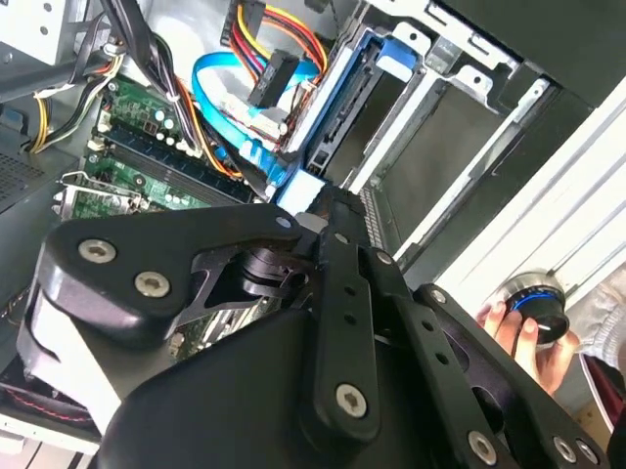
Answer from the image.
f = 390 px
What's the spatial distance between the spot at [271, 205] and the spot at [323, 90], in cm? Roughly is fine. 10
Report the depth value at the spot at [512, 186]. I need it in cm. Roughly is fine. 18
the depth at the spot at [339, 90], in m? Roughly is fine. 0.19
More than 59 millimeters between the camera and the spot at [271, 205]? yes
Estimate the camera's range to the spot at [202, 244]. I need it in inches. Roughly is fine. 3
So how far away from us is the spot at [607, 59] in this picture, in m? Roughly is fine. 0.15
